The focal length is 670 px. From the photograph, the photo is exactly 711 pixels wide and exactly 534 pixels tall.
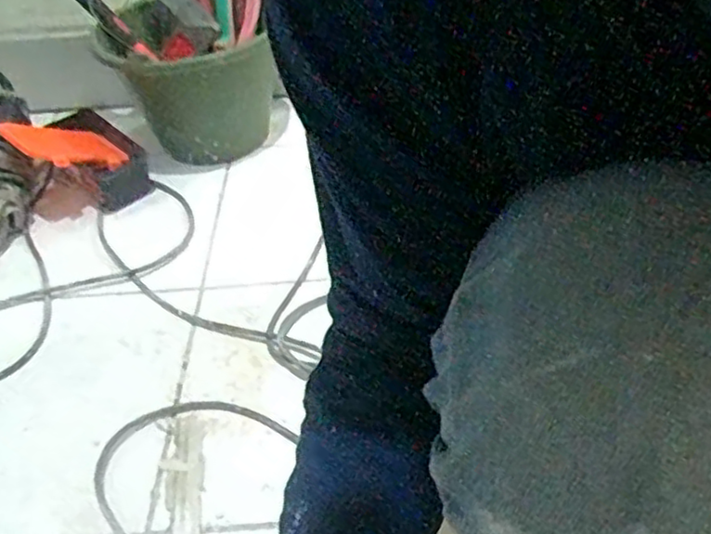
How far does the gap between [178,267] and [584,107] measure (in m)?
0.586

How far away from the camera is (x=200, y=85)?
89.0 centimetres

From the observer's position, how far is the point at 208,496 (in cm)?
56.3

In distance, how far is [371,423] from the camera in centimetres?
34.7

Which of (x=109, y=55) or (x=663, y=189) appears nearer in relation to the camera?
(x=663, y=189)

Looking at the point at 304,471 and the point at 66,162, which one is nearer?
the point at 304,471

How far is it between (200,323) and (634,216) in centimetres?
51.9

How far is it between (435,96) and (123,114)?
94.7 centimetres

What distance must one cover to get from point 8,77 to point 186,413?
59.9 centimetres

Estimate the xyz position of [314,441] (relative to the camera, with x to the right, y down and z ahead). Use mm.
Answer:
(-23, 96, 362)

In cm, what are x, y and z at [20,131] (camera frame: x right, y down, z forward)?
(-39.9, -16.0, 83.6)

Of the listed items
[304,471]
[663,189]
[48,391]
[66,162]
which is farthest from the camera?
[66,162]

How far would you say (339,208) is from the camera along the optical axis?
30.6 cm

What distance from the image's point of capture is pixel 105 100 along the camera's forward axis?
1.157 m

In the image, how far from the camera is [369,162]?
0.300 metres

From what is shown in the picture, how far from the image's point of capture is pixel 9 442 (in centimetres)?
62.4

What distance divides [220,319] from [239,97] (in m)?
0.349

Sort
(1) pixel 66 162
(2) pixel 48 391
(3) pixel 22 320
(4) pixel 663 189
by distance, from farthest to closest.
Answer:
(1) pixel 66 162, (3) pixel 22 320, (2) pixel 48 391, (4) pixel 663 189

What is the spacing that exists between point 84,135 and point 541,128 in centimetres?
72.2

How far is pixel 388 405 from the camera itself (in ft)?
1.127

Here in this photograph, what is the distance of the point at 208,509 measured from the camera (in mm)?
554

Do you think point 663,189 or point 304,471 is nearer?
point 663,189

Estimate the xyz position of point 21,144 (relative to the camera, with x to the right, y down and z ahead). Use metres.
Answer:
(-0.393, -0.143, 0.824)
